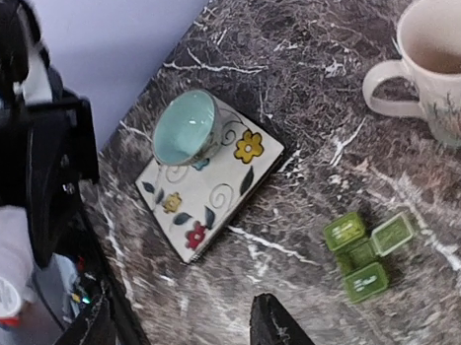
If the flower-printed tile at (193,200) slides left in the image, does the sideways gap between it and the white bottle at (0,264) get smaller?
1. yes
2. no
1

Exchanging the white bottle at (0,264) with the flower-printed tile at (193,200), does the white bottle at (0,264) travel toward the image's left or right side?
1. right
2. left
1

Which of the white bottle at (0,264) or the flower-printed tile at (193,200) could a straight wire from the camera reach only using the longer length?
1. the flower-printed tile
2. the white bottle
1

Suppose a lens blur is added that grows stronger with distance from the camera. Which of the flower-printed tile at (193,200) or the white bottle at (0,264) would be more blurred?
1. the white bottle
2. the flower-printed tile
2

